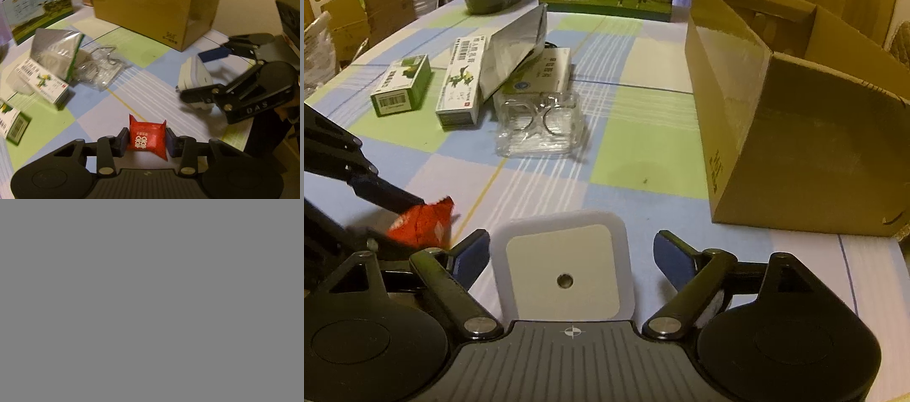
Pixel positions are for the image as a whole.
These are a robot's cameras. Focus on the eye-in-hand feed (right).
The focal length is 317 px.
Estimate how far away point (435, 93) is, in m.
0.363
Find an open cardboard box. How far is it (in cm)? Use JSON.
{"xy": [784, 142], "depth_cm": 15.4}
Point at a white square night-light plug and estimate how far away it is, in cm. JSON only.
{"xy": [564, 267], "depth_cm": 11.5}
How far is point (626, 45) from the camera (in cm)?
46.7
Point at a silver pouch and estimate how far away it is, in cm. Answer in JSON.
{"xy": [514, 49], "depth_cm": 28.3}
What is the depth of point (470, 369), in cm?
4.4
